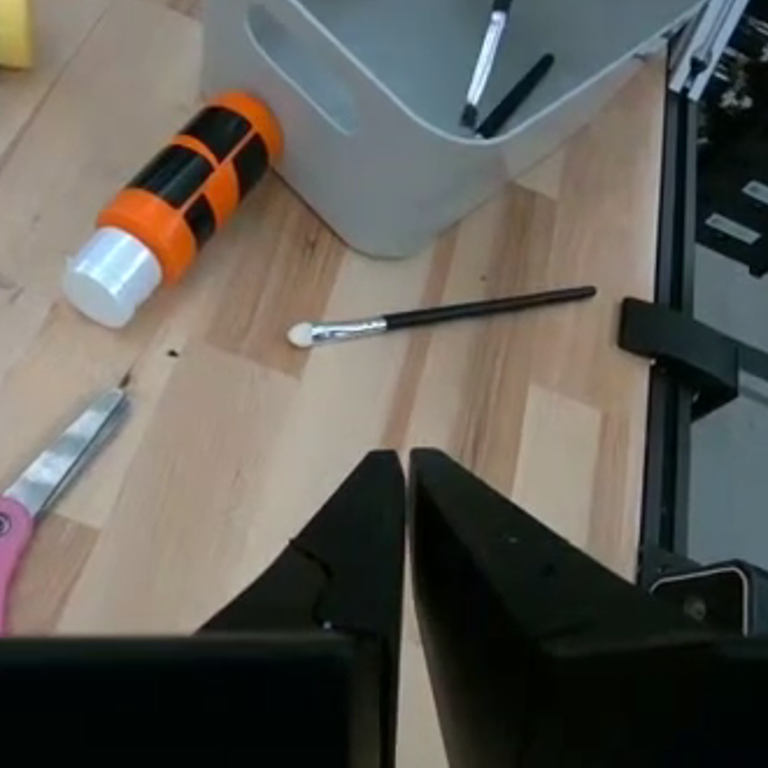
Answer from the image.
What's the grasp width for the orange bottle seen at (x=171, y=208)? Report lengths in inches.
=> 1.2 in.
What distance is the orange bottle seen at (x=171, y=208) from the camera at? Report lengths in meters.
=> 0.252 m.
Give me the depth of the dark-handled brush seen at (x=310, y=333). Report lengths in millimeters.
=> 281 mm.
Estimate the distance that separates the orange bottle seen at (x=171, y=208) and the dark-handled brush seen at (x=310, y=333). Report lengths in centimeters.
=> 6.8 cm.
